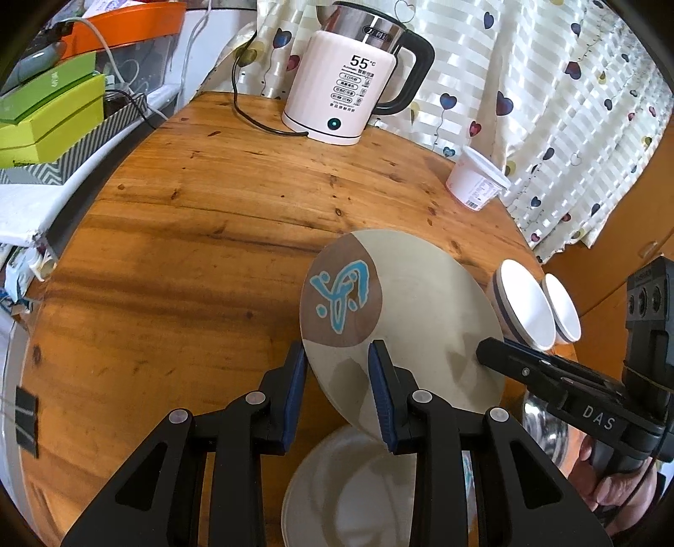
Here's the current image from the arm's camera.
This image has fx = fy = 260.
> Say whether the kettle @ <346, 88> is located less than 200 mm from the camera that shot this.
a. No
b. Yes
a
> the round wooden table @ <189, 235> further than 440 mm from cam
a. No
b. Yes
a
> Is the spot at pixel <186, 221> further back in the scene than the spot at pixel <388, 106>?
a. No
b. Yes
a
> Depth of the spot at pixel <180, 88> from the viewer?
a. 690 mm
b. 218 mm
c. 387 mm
c
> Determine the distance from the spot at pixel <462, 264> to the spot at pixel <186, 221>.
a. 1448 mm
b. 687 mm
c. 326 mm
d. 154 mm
c
